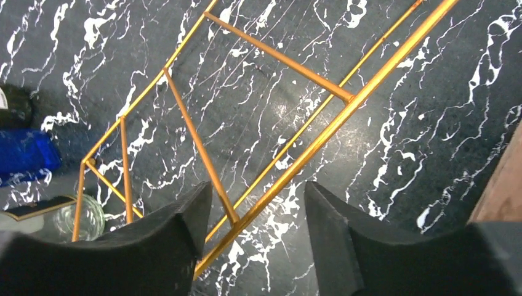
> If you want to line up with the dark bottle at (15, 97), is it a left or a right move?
left
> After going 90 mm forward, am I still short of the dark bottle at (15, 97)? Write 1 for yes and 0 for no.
1
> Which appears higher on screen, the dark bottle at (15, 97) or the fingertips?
the dark bottle at (15, 97)
